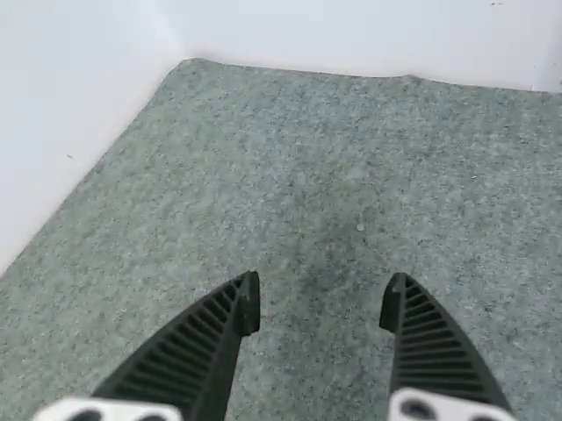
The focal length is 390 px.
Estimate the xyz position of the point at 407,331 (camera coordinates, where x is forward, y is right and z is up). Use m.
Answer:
(0.098, 0.029, -0.030)

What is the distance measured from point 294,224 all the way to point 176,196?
0.128 m

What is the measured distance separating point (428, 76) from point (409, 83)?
0.017 metres

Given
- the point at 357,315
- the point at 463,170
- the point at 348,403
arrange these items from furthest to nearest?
the point at 463,170, the point at 357,315, the point at 348,403

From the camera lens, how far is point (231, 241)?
326 mm

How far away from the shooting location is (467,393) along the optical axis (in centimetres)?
7.7

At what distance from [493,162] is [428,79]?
105 mm

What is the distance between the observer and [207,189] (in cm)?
36.5

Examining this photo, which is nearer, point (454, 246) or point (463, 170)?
point (454, 246)

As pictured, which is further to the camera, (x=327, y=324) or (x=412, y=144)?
(x=412, y=144)

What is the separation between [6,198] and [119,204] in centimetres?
10.7

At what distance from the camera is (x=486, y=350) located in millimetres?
232

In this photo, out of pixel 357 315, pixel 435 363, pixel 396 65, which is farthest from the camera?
pixel 396 65

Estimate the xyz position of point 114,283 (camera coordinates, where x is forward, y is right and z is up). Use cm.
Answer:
(34.2, -15.1, -6.3)

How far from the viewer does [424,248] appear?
0.898 ft

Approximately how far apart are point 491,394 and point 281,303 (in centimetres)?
21.4

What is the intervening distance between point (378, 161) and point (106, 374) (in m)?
0.267

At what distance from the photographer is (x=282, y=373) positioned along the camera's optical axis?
259 mm

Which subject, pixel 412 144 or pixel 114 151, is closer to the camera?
pixel 412 144

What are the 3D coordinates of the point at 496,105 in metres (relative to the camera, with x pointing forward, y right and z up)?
(0.315, 0.163, 0.083)

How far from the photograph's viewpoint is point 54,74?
39.4 centimetres

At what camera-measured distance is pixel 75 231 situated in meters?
0.391

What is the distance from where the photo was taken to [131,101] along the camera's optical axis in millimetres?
461
